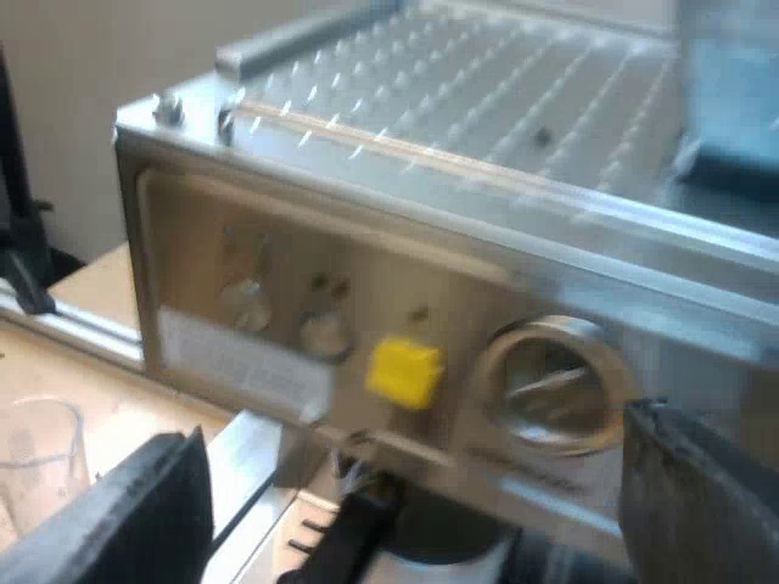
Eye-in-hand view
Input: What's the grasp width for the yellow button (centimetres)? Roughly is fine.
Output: 2
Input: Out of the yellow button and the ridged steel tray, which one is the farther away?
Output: ridged steel tray
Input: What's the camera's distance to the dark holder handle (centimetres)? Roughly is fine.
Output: 29
